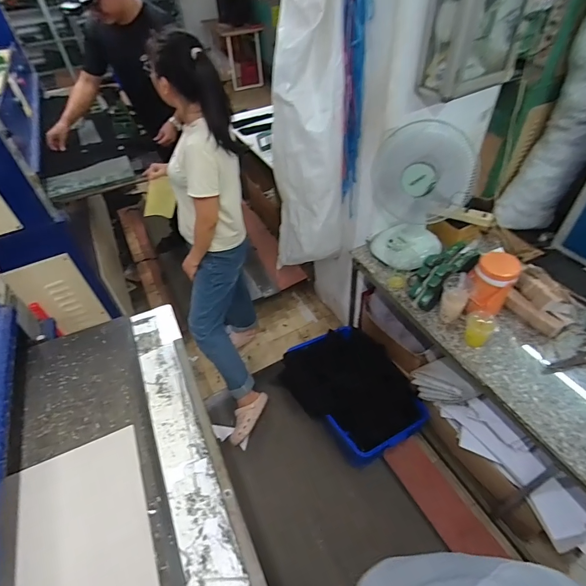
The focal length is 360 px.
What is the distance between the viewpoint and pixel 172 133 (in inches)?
70.12

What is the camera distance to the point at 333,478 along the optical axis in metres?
1.414

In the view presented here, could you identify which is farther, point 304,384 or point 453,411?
point 304,384

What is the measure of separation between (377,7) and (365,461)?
5.214 feet

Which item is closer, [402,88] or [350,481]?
[402,88]

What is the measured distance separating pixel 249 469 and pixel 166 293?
1339 millimetres

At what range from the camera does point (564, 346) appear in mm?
1204

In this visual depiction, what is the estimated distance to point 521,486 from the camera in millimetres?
1243

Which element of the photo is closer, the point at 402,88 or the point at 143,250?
the point at 402,88

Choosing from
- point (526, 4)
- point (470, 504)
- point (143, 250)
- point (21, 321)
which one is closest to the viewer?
point (21, 321)

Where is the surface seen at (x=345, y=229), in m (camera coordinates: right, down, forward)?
(0.254, -0.305, 1.742)

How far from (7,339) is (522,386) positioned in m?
1.383

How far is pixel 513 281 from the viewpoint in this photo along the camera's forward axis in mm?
1109

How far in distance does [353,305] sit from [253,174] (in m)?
1.335

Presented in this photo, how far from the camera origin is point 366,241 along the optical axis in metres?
1.646

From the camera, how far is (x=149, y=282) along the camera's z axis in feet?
8.130

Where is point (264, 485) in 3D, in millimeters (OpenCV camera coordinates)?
(-114, 757, 1418)

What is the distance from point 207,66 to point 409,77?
24.80 inches

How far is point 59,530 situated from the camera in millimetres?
604

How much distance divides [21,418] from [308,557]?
1.065 meters

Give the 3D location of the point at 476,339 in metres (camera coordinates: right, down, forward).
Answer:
(0.620, 0.159, 1.216)

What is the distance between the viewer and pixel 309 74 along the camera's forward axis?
118.4 cm

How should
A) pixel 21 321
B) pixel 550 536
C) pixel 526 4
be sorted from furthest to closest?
pixel 550 536 > pixel 526 4 > pixel 21 321
